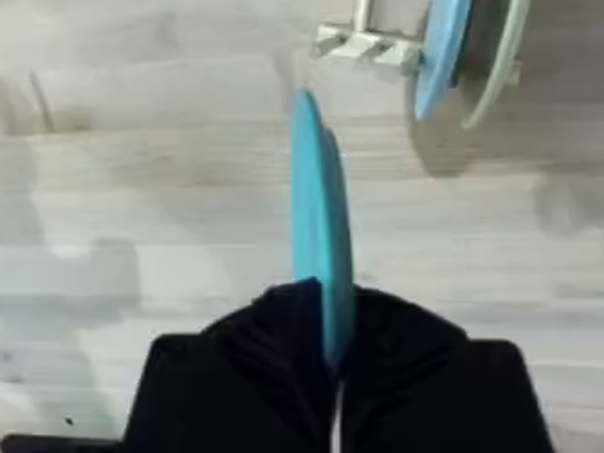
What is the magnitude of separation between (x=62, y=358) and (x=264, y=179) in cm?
26.9

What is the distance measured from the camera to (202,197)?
19.52 inches

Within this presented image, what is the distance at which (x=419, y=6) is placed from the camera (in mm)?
405

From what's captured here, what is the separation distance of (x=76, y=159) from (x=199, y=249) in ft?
0.378

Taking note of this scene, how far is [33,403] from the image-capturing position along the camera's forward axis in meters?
0.628

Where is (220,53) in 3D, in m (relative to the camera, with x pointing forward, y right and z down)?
(0.451, -0.054, -0.116)

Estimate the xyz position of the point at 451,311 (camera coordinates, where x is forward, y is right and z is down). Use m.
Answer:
(0.475, 0.109, 0.062)

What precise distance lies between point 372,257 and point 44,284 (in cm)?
28.7

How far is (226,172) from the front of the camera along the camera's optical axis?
1.584 feet

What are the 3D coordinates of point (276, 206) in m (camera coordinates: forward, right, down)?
(0.481, -0.018, -0.014)

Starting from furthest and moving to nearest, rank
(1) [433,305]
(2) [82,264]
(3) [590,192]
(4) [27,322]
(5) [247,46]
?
(4) [27,322] > (2) [82,264] > (1) [433,305] > (5) [247,46] > (3) [590,192]

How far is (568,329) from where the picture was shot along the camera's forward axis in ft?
1.495

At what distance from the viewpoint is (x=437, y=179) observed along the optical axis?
1.453 feet

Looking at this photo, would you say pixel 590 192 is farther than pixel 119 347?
No

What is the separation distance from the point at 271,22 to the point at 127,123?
13.4 centimetres

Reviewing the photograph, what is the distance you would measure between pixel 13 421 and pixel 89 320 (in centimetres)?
16.4

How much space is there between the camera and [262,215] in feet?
1.600

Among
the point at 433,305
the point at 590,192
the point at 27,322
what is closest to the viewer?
the point at 590,192

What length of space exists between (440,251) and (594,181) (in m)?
0.110

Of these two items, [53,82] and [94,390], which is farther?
[94,390]

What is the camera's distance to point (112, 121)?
493mm

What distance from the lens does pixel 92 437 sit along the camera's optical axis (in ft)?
2.044

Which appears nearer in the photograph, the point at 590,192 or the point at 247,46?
the point at 590,192
